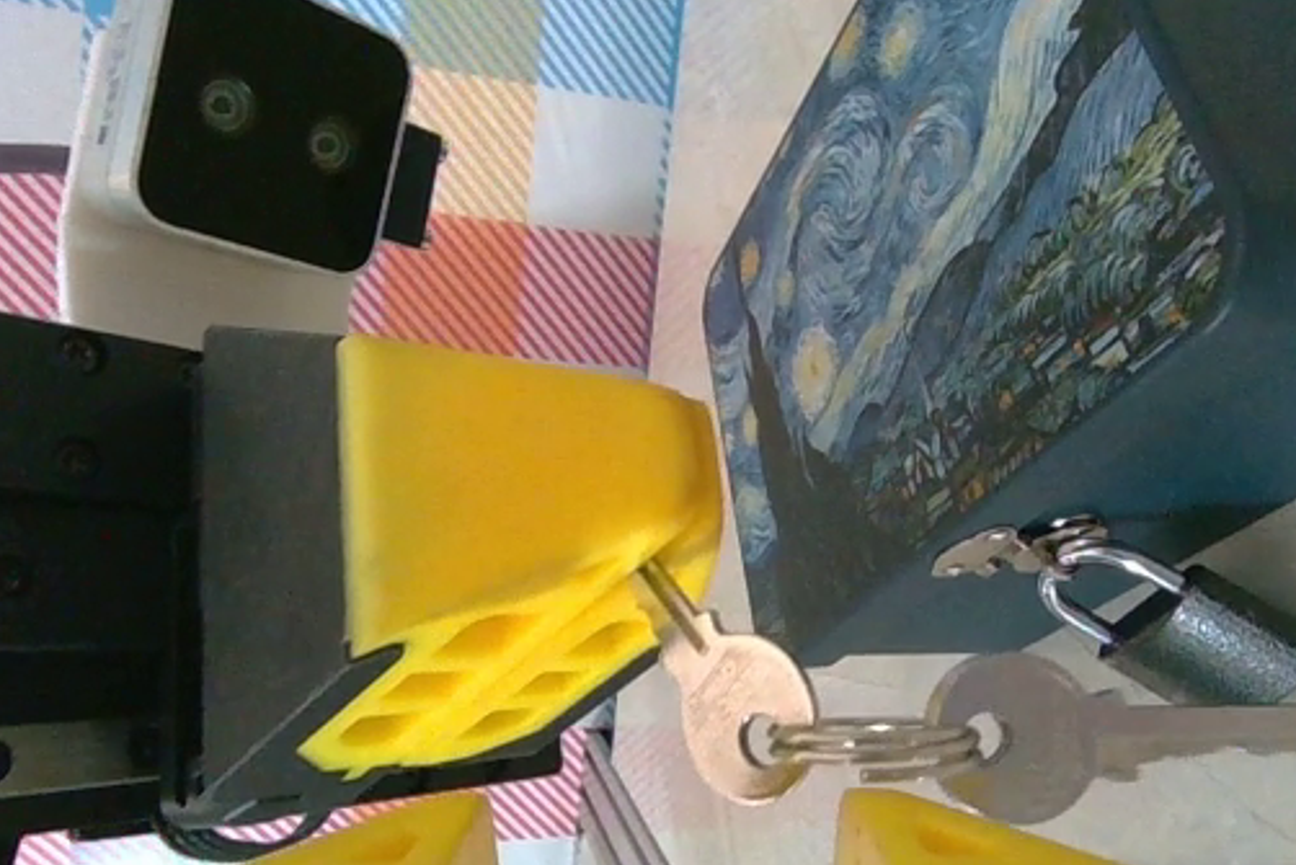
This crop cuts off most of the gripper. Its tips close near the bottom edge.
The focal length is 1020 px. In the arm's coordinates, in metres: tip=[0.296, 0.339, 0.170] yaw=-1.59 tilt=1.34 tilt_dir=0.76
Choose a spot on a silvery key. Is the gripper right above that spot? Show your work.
Silvery key: at (737, 719)
Where the gripper would land: (775, 839)
Offset right in the image ≈ -0.002 m
Offset up in the image ≈ 0.012 m
Image right, in the arm's axes = (cos(yaw), sin(yaw)) = (cos(-1.59), sin(-1.59)) = (-0.019, -1.000)
Image up, in the arm's axes = (-sin(yaw), cos(yaw)) = (1.000, -0.019)
Move = offset right · image right + offset up · image up = -0.002 · (-0.019, -1.000) + 0.012 · (1.000, -0.019) = (0.012, 0.002) m
Goal = tip + move = (0.296, 0.339) + (0.012, 0.002) = (0.308, 0.341) m
Distance to move = √(0.012² + 0.002²) = 0.012 m
Lined up (within 0.02 m)? 0.012 < 0.02, so yes
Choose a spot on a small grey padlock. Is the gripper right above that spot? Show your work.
Small grey padlock: at (1214, 641)
Where the gripper would land: (775, 839)
Offset right in the image ≈ -0.062 m (measured in the arm's xy plane; from this camera angle, the point appears right of the landing spot)
Offset up in the image ≈ 0.031 m
Image right, in the arm's axes = (cos(yaw), sin(yaw)) = (cos(-1.59), sin(-1.59)) = (-0.019, -1.000)
Image up, in the arm's axes = (-sin(yaw), cos(yaw)) = (1.000, -0.019)
Move = offset right · image right + offset up · image up = -0.062 · (-0.019, -1.000) + 0.031 · (1.000, -0.019) = (0.032, 0.061) m
Goal = tip + move = (0.296, 0.339) + (0.032, 0.061) = (0.328, 0.400) m
Distance to move = √(0.032² + 0.061²) = 0.069 m
Lined up (within 0.02 m)? 0.069 ≥ 0.02, so no
